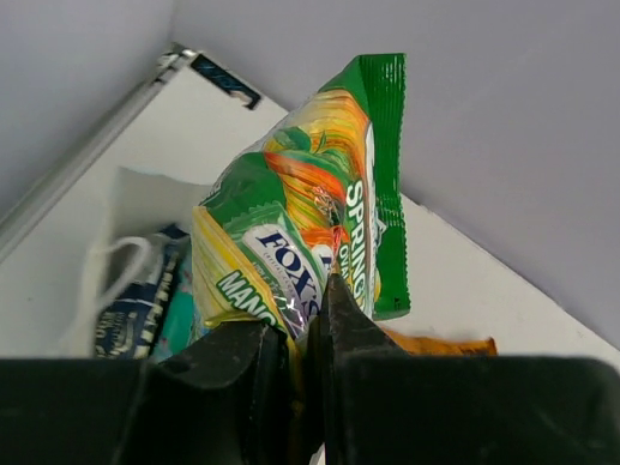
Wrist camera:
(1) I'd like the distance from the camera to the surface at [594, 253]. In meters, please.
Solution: 0.659
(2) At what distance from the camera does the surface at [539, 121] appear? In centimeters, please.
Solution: 53.4
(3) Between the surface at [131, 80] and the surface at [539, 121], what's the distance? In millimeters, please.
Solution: 540
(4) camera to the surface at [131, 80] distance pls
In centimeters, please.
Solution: 66.5
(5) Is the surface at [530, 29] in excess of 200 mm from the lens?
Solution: yep
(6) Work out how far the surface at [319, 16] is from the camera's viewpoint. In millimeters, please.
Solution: 558
